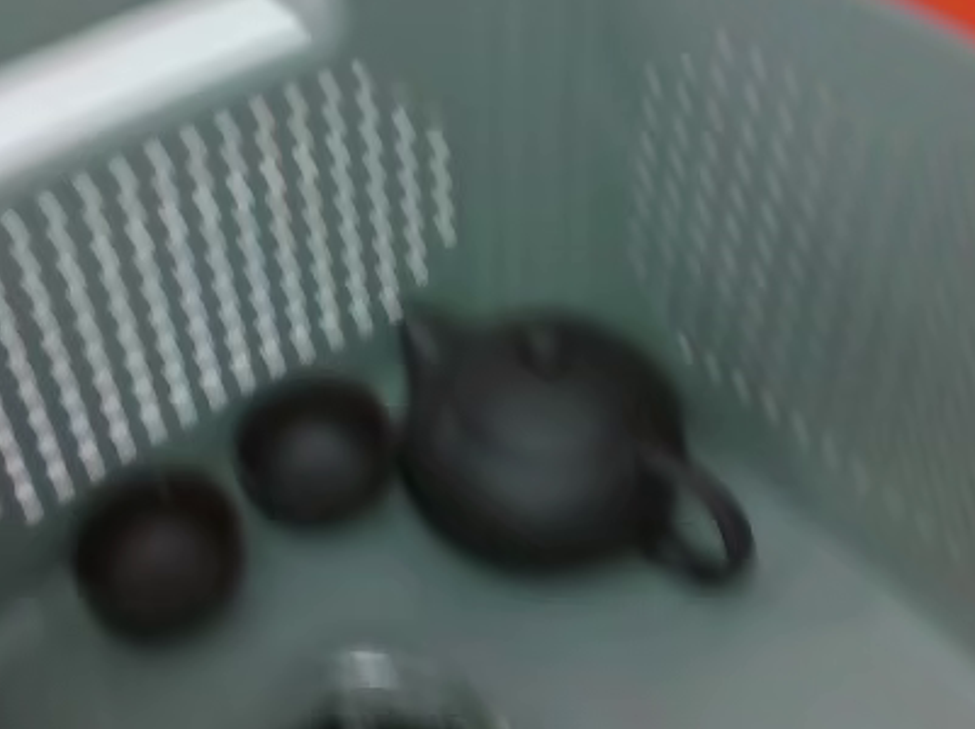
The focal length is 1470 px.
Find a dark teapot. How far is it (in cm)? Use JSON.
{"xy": [543, 460], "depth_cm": 40.7}
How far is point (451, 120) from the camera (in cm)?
43.1
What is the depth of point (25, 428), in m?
0.400
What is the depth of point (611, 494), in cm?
40.7
